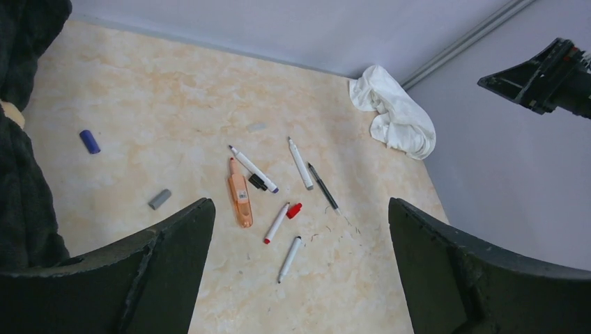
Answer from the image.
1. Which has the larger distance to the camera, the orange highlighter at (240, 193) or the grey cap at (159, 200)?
The orange highlighter.
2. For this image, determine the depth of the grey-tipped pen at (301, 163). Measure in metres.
Approx. 0.575 metres.
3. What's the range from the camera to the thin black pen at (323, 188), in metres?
Approx. 0.587 metres.
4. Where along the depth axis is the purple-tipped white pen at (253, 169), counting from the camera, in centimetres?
Approx. 50.7 centimetres.
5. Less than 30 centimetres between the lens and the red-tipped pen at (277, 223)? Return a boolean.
False
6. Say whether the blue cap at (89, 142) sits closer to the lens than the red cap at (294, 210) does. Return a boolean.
True
